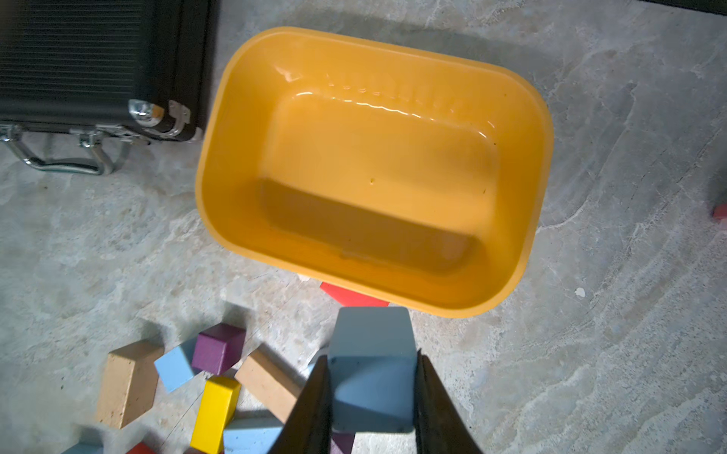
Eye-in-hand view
Compared with the light-blue cube at (372, 345), is the tub at (208, 156) closer to the camera?
no

From the viewpoint of this shot, is the spot at pixel (303, 39) under 100 millimeters away?
no

Work out how far the light-blue cube at (372, 345) is from the tub at (208, 156). I need it in millimetres.
200 millimeters

Checking: how far is the spot at pixel (555, 159) from the spot at pixel (303, 39)? I need it in millimetres.
241 millimeters

